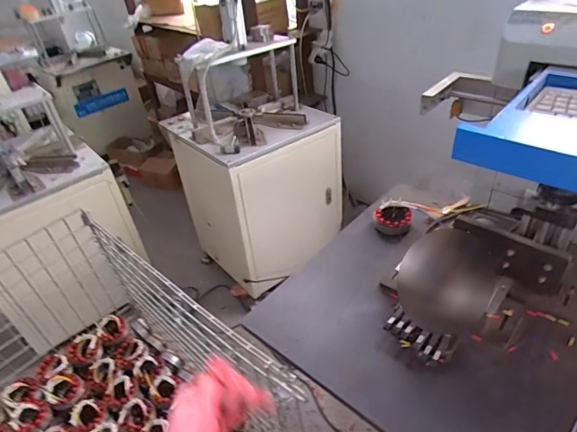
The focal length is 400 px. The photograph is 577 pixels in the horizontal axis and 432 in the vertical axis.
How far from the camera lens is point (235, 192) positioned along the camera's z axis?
146.1 cm

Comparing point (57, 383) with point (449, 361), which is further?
point (57, 383)

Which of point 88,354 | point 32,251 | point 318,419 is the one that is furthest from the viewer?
point 318,419

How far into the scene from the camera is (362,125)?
2127 mm

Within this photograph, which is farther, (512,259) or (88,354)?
(88,354)

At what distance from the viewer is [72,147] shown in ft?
5.451

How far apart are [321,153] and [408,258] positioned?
36.17 inches

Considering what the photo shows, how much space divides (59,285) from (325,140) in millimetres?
1073

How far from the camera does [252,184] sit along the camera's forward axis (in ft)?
4.909

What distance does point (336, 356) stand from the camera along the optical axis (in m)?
0.694

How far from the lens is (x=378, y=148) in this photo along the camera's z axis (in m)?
2.086

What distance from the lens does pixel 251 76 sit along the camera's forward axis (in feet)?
6.424

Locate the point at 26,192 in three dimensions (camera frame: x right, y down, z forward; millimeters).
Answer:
(-947, -86, 1435)

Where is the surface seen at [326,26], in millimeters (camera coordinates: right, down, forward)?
(182, -909, 1896)

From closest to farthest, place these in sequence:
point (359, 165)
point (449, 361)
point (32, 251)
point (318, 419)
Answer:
point (449, 361) < point (32, 251) < point (318, 419) < point (359, 165)

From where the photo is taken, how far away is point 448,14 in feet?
4.880

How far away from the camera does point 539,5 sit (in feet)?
2.308

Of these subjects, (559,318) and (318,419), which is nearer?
(559,318)

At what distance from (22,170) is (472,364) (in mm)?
1689

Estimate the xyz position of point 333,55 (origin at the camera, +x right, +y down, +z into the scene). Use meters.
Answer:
(0.224, -0.796, 1.960)

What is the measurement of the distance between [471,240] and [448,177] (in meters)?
1.029

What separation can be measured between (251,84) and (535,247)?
1640 millimetres

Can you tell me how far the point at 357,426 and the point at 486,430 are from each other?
2.939 feet
